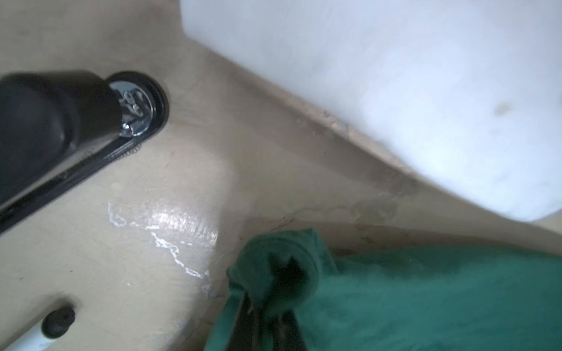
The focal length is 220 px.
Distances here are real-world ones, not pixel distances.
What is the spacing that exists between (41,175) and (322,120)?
0.472ft

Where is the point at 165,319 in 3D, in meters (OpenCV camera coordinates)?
(-0.089, 0.103, 0.167)

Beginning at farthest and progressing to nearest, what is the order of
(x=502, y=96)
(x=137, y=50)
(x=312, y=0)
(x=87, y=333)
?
(x=87, y=333), (x=137, y=50), (x=502, y=96), (x=312, y=0)

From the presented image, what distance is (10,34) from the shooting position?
10.0cm

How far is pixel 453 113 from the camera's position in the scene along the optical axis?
95 mm

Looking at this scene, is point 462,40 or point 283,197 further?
point 283,197

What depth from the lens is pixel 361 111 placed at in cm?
9.1

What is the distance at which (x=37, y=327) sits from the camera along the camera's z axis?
0.134 metres

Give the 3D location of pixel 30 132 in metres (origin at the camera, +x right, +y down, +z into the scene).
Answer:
(-0.078, -0.013, 0.061)

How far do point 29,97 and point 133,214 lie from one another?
0.098m

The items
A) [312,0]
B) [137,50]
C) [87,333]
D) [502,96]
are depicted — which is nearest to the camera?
[312,0]

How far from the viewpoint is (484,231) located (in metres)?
0.214

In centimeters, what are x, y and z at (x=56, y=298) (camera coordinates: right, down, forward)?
(-15.5, 7.9, 14.3)

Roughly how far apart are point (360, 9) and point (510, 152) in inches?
3.77

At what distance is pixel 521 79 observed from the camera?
0.303ft

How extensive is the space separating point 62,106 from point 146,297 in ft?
0.478

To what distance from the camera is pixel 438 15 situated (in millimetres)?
77

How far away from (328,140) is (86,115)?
134 mm

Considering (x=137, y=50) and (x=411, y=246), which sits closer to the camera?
(x=137, y=50)

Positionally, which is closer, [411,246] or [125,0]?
[125,0]

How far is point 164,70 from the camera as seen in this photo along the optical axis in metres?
0.122

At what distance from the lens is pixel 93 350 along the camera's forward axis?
160mm

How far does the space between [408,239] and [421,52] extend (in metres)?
0.159
